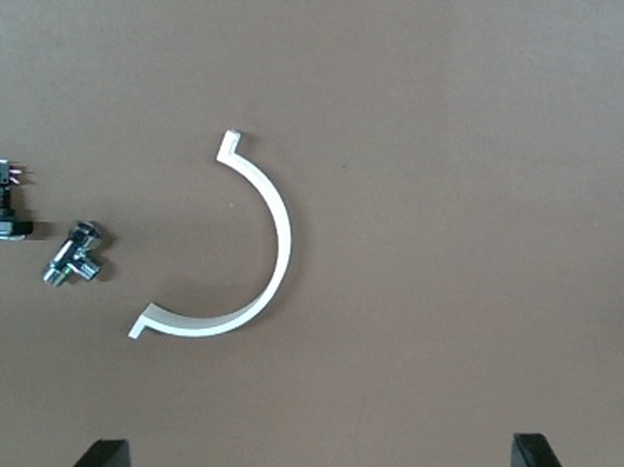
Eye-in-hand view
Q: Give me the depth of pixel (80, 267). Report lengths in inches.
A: 22.1
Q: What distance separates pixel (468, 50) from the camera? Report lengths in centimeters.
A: 51.2
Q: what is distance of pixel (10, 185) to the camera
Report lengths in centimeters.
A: 56.2
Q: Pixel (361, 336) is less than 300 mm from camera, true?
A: No.
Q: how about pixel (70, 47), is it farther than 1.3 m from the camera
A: No.
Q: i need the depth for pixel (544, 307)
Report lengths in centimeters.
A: 54.7
